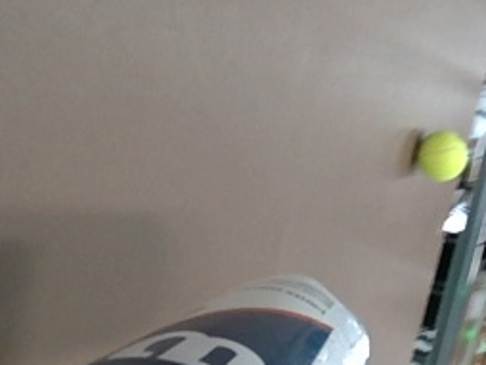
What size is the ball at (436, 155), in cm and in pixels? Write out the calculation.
Physical size ≈ 6.9 cm
Edges: (416, 155), (467, 155)
Size in the image = 467 - 416 = 51 px
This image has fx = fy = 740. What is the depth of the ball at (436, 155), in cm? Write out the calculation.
Distance from the camera = focal length * physical size / size in the image = 740 * 6.9 / 51 = 100.1 cm
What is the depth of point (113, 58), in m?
0.360
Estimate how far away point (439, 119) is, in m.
1.072
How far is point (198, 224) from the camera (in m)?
0.487
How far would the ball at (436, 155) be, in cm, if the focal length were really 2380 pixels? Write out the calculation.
Distance from the camera = focal length * physical size / size in the image = 2380 * 6.9 / 51 = 322.0 cm
